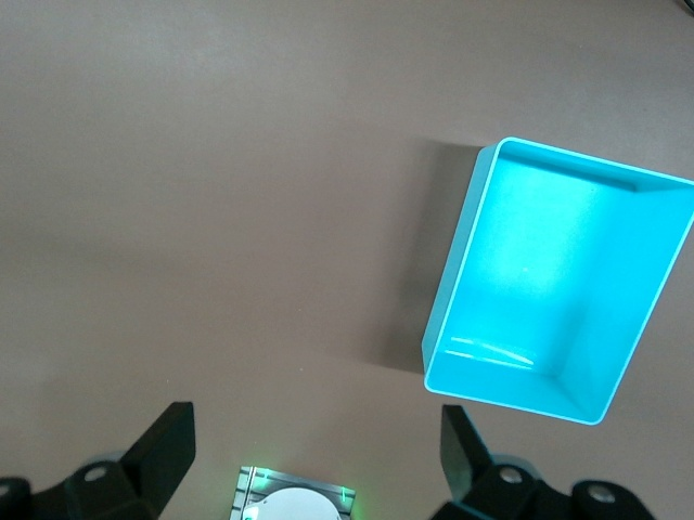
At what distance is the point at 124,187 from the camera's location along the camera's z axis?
573 millimetres

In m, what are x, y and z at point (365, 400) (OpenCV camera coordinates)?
(0.026, 0.217, 0.655)

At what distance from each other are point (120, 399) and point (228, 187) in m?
0.388

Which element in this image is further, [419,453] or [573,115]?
[419,453]

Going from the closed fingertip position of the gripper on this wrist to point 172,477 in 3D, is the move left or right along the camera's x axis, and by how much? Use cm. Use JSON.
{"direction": "left", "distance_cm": 4.5}

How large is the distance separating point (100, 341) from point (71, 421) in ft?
0.527

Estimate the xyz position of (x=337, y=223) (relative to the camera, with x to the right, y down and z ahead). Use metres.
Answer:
(-0.016, -0.053, 0.581)

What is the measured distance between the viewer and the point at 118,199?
1.895 ft

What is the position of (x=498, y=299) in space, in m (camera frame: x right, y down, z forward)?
(0.215, 0.055, 0.606)

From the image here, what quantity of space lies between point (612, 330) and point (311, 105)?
1.604 ft

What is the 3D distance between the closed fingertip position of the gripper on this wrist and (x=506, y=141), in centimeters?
38.8

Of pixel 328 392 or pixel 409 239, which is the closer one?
pixel 409 239

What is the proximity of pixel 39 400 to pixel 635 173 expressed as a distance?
0.905 m

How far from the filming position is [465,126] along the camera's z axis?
544mm

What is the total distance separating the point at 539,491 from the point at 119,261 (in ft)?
2.063

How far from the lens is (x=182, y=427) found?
13.9cm

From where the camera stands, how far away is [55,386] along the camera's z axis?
25.89 inches

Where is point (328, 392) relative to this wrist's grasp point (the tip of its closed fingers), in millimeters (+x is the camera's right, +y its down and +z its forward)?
(-23, 144, 489)

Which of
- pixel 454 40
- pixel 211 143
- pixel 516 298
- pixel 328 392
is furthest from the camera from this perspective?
pixel 328 392

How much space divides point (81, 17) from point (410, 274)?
0.536 metres

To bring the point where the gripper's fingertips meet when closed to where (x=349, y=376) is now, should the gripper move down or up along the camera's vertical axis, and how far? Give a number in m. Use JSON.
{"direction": "down", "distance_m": 0.117}

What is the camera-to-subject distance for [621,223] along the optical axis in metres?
0.563

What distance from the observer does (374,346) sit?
630mm

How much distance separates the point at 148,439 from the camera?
0.401 feet

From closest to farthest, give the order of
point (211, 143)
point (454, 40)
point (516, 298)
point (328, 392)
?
point (454, 40) → point (211, 143) → point (516, 298) → point (328, 392)

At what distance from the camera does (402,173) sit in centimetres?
56.2

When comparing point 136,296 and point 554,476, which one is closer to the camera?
point 136,296
